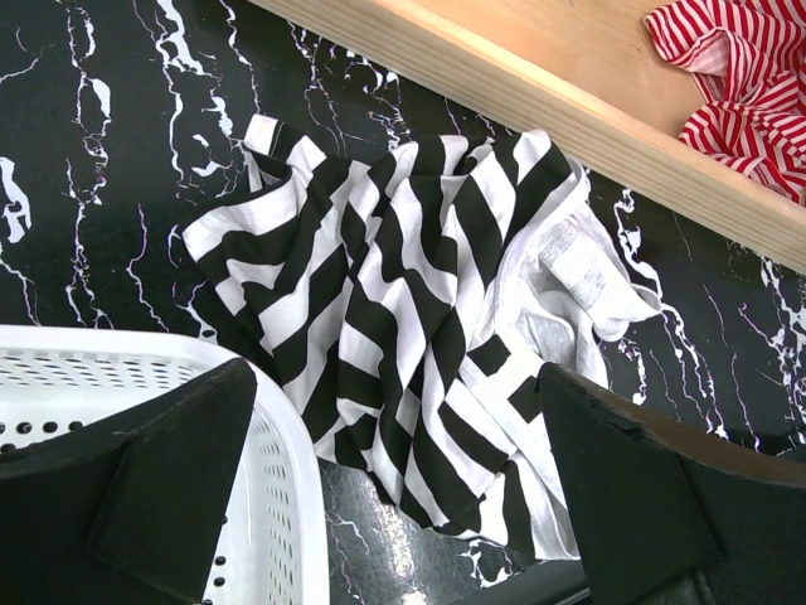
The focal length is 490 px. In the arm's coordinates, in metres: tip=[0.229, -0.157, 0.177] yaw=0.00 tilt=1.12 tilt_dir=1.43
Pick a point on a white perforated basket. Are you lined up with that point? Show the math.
White perforated basket: pixel (66, 377)
Spot straight below the gripper: (341, 392)
Offset right in the image ≈ -0.133 m
Offset up in the image ≈ 0.004 m
Image right, in the arm's axes = (cos(yaw), sin(yaw)) = (cos(0.00), sin(0.00)) = (1.000, 0.000)
Image up, in the arm's axes = (-sin(yaw), cos(yaw)) = (0.000, 1.000)
Move = offset right * image right + offset up * image up = -0.133 * (1.000, 0.000) + 0.004 * (0.000, 1.000) = (-0.133, 0.004) m
Target = tip + move = (0.229, -0.157) + (-0.133, 0.004) = (0.096, -0.153) m
Distance to move = sqrt((-0.133)^2 + 0.004^2) = 0.133 m
Lined up (within 0.02 m)? 0.133 >= 0.02, so no
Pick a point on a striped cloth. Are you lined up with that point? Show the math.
Striped cloth: pixel (409, 286)
Spot straight below the gripper: (341, 392)
Offset right in the image ≈ 0.032 m
Offset up in the image ≈ 0.055 m
Image right, in the arm's axes = (cos(yaw), sin(yaw)) = (cos(0.00), sin(0.00)) = (1.000, 0.000)
Image up, in the arm's axes = (-sin(yaw), cos(yaw)) = (0.000, 1.000)
Move = offset right * image right + offset up * image up = 0.032 * (1.000, 0.000) + 0.055 * (0.000, 1.000) = (0.032, 0.055) m
Target = tip + move = (0.229, -0.157) + (0.032, 0.055) = (0.261, -0.102) m
Distance to move = sqrt(0.032^2 + 0.055^2) = 0.064 m
Lined up (within 0.02 m)? 0.064 >= 0.02, so no
